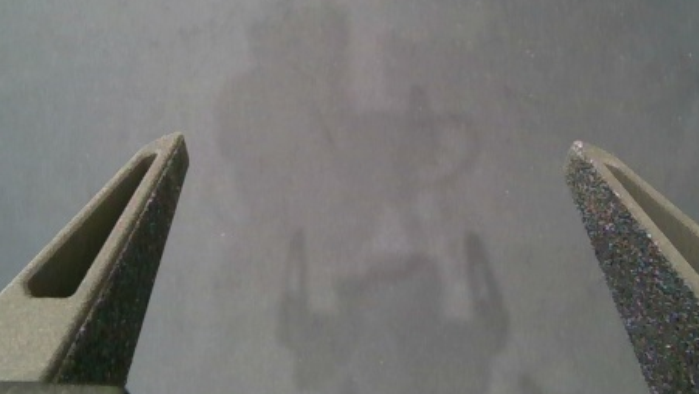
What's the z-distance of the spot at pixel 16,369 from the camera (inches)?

About 2.6 in.

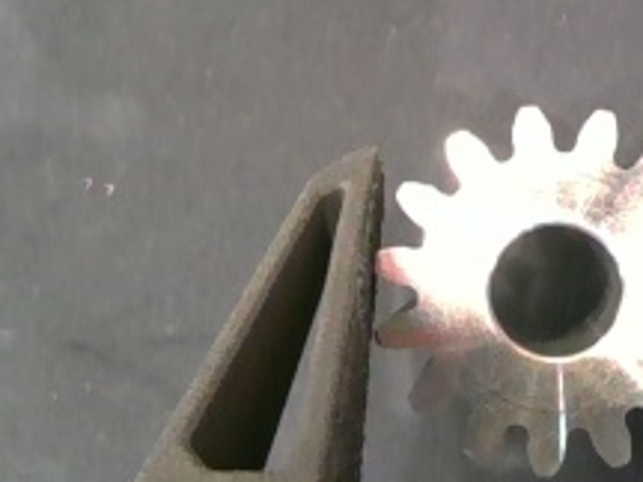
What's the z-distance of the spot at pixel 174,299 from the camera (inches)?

About 6.2 in.

